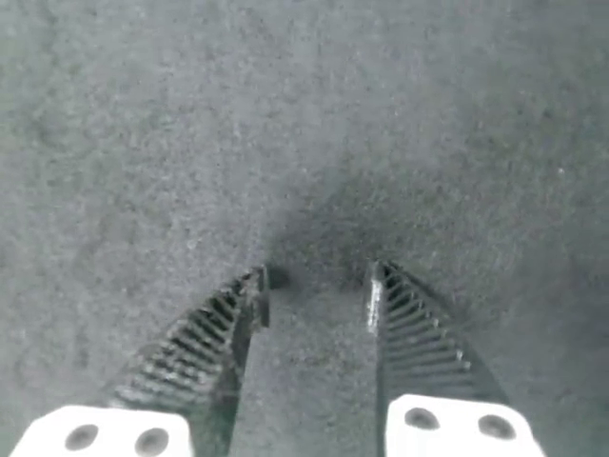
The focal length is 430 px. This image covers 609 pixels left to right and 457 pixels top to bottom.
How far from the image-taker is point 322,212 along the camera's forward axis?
0.120 metres

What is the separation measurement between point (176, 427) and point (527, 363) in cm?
10.1

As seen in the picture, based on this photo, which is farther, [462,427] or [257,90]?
[257,90]

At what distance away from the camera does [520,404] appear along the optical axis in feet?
0.419

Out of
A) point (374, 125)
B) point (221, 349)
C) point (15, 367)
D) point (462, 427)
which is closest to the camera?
point (462, 427)

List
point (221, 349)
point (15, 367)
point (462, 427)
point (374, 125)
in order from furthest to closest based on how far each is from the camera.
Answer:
point (15, 367) > point (374, 125) > point (221, 349) > point (462, 427)

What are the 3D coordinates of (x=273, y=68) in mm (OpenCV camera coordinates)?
(-7, -40, 113)

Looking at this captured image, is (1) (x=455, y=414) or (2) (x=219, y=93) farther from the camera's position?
(2) (x=219, y=93)

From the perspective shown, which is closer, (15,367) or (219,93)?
(219,93)

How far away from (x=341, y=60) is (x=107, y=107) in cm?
6.4

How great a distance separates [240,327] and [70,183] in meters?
0.067

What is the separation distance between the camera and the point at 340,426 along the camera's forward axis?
0.439ft

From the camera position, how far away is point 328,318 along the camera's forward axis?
0.414 ft

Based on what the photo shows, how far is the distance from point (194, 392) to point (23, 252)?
0.081 metres

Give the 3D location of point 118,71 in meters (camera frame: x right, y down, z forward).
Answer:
(-0.048, -0.040, 0.116)

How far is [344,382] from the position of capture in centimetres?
13.0

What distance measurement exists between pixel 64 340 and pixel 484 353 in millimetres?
127

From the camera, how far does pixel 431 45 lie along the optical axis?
0.356ft

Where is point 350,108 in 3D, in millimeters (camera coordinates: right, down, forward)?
(14, -30, 113)

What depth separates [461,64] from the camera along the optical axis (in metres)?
0.109

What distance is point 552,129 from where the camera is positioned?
111 millimetres

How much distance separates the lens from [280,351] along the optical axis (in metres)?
0.130
